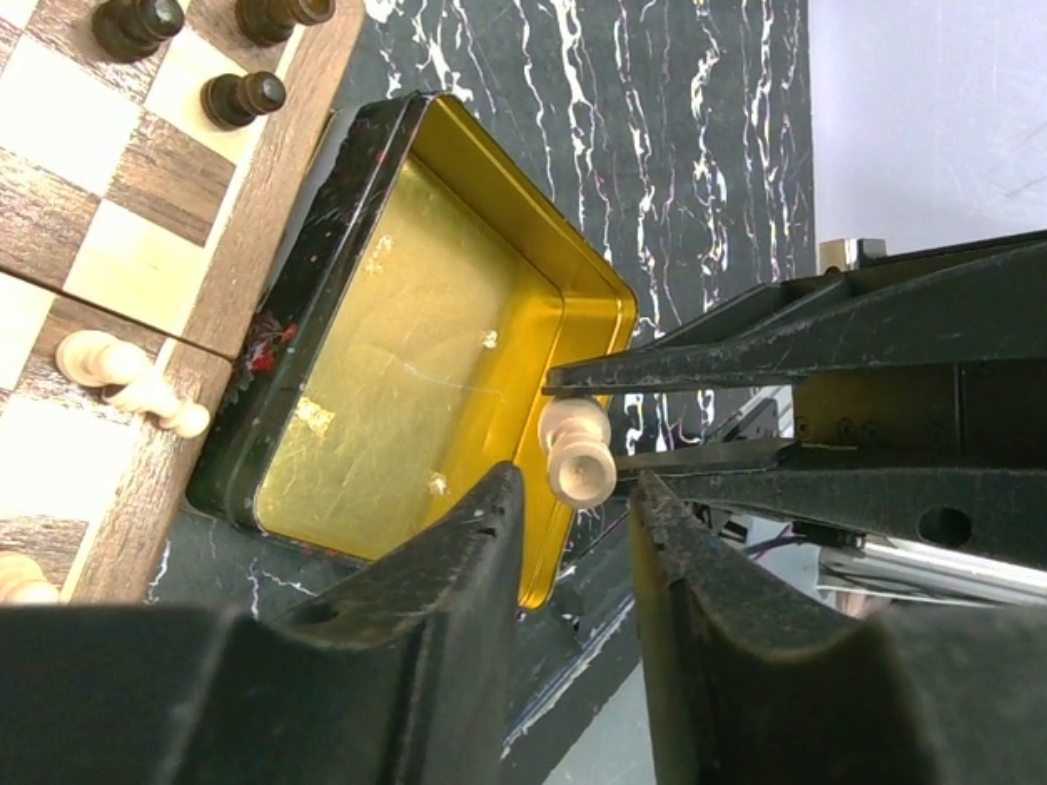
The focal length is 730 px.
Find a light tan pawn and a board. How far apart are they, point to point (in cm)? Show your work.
Light tan pawn: at (575, 430), depth ~ 14.6 cm
Board: at (89, 212), depth ~ 19.9 cm
Gap in the image plane ~ 14.7 cm
Depth gap = 19.9 - 14.6 = 5.3 cm
Total distance = sqrt(gap in the image plane**2 + depth gap**2) = sqrt(14.7**2 + 5.3**2) = 15.6 cm
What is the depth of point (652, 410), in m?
0.52
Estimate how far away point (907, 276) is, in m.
0.17
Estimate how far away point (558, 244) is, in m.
0.35
